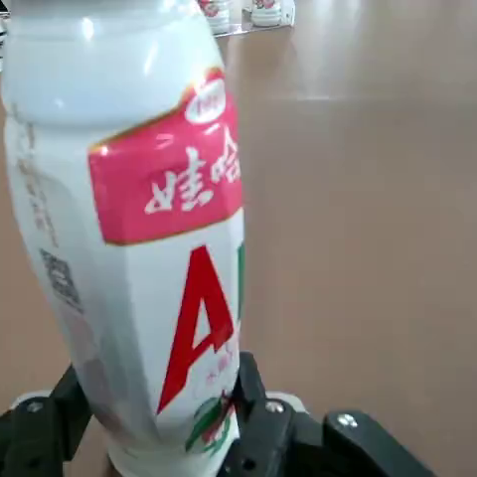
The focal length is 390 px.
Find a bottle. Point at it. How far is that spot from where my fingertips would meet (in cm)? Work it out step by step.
Where the fingertips would meet: at (167, 369), depth ≈ 15.6 cm
Bottle: at (124, 171), depth ≈ 6.4 cm
Ahead = object depth - fingertip depth = 6.4 - 15.6 = -9.2 cm
Right of the fingertips ≈ -0.2 cm
Down from the fingertips ≈ -6.3 cm
Total distance = √(ahead² + right² + down²) = √((-9.2)² + (-0.2)² + (-6.3)²) = 11.2 cm
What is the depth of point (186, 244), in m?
0.08
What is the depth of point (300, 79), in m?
0.54
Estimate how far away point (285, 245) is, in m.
0.28
